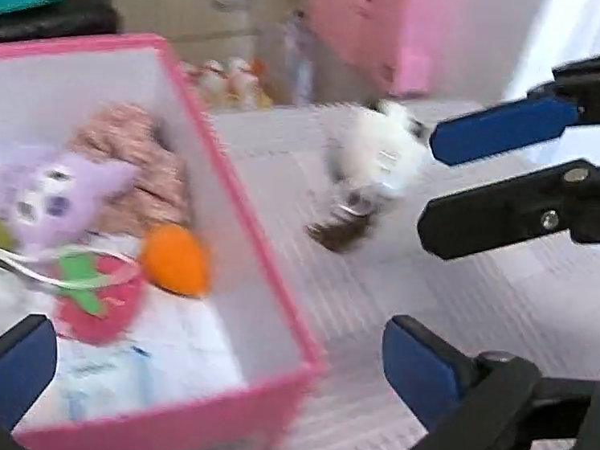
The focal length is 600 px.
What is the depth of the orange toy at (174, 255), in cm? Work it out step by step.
True size ≈ 4.6 cm
Opposite edges: (174, 224), (174, 294)
Apparent size = 294 - 224 = 70 px
Depth = focal length × true size / apparent size = 600 × 4.6 / 70 = 39.4 cm
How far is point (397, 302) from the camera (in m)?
0.422
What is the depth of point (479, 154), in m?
0.224
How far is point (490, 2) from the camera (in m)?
0.806
